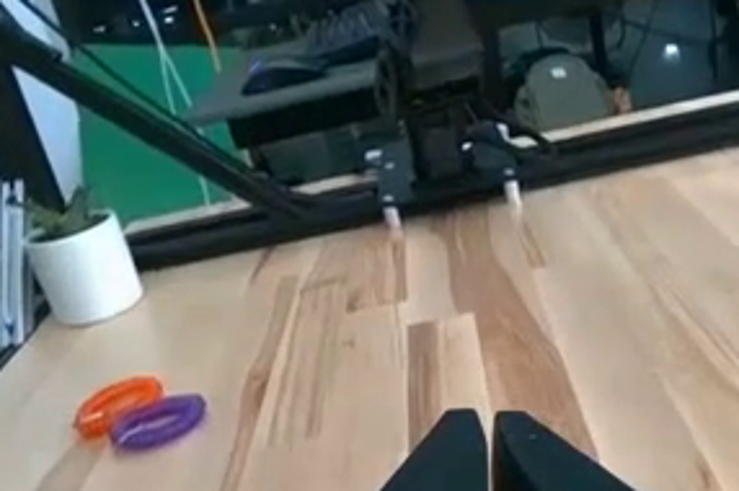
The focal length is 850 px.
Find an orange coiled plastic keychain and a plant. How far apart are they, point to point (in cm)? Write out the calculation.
Orange coiled plastic keychain: at (120, 399), depth ≈ 52.6 cm
Plant: at (68, 220), depth ≈ 67.1 cm
Difference across the image ≈ 15.5 cm
Depth difference = 67.1 - 52.6 = 14.5 cm
Total distance = √(difference across the image² + depth difference²) = √(15.5² + 14.5²) = 21.2 cm
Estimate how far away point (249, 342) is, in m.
0.579
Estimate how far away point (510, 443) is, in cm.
9.5
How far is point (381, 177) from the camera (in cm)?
76.1
